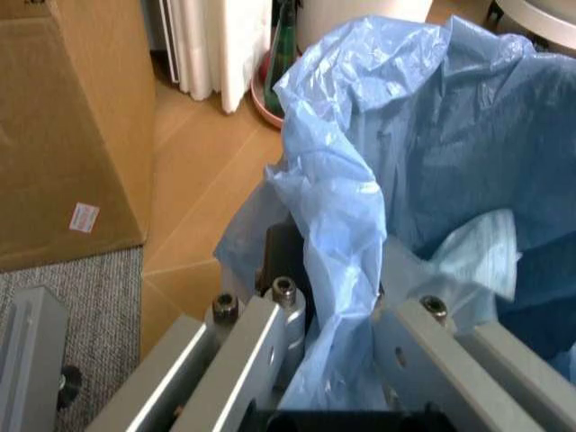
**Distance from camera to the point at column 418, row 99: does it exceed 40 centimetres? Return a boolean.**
false

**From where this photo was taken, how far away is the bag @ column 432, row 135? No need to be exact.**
about 17 centimetres

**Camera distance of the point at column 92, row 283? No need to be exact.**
about 45 centimetres

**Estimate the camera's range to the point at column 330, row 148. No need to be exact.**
about 9 centimetres

